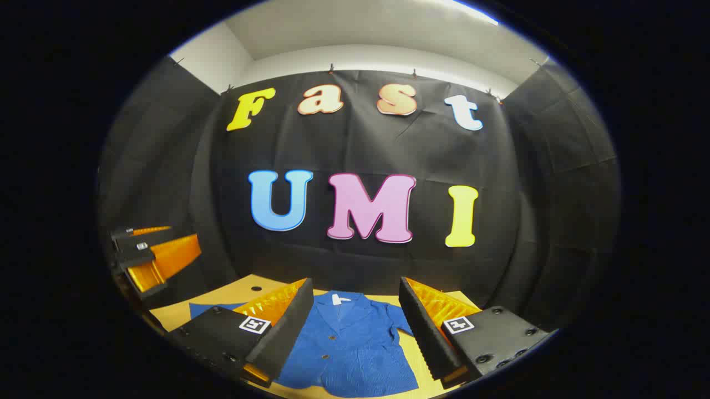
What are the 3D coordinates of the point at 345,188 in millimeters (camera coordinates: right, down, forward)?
(-48, -78, 754)

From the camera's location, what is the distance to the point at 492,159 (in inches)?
29.02

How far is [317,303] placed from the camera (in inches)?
24.55

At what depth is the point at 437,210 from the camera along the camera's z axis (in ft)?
2.358

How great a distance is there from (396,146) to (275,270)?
0.932 meters

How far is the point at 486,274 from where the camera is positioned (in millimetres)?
684

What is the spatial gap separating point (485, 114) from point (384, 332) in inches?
55.28

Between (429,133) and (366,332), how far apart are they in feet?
3.280

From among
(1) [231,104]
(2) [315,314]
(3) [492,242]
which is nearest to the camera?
(2) [315,314]

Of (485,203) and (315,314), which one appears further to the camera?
(485,203)

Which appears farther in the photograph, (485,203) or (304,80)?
(304,80)

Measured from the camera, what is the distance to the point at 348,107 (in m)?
0.806

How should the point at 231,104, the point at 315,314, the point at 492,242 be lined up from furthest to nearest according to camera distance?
the point at 231,104
the point at 492,242
the point at 315,314

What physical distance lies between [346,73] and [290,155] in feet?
2.438

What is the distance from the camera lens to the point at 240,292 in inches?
23.23

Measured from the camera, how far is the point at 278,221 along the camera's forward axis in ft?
2.539

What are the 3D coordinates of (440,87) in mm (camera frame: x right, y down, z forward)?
(551, -874, 828)

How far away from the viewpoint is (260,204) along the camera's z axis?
77.4 centimetres

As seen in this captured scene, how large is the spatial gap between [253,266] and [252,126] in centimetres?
90.2

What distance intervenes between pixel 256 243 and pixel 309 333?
0.592 m

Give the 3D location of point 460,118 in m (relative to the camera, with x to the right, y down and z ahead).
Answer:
(0.608, -0.566, 0.793)

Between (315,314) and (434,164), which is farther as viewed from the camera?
(434,164)

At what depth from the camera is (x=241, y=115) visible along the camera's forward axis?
0.801 metres
